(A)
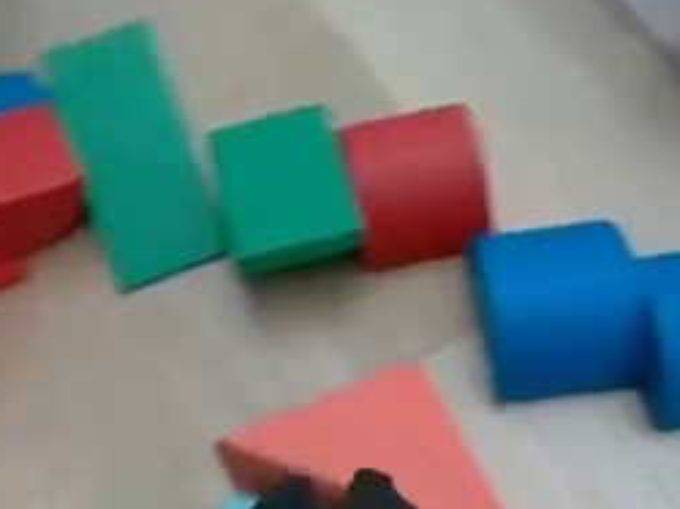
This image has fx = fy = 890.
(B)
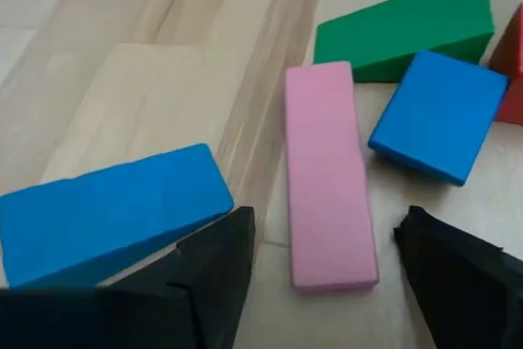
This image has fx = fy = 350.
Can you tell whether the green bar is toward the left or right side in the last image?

Right.

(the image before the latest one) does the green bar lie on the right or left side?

Left.

